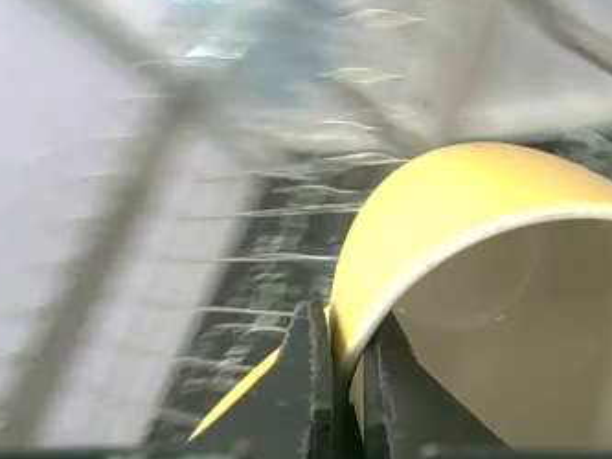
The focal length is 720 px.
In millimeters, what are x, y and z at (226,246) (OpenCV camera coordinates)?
(-112, 25, 1045)

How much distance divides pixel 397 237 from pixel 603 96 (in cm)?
66.0

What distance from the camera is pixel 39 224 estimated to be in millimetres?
921

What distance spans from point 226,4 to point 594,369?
0.288 meters

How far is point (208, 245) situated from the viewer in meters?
1.084

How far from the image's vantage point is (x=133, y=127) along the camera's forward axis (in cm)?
100.2

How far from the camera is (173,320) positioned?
1.038 meters

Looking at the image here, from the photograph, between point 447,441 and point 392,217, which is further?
point 392,217

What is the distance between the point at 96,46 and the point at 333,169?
1.151 feet

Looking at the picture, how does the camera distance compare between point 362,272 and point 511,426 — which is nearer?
point 362,272

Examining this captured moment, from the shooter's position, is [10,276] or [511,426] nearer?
[511,426]

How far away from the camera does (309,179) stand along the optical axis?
1000 mm

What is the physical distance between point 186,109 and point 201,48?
11.1 centimetres

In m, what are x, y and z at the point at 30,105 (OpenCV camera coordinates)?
(-0.338, -0.153, 0.909)

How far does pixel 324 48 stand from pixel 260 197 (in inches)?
25.21

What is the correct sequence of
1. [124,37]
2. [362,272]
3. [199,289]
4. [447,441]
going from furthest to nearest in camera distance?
[199,289], [124,37], [362,272], [447,441]

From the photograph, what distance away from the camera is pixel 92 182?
0.965m

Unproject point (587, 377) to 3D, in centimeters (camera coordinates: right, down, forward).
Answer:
(6.9, 3.6, 17.2)

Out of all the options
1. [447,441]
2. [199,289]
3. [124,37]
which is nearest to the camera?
[447,441]

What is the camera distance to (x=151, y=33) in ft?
3.118

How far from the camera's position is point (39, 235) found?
3.021 ft

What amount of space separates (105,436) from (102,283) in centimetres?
59.3

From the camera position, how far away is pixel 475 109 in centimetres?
81.3
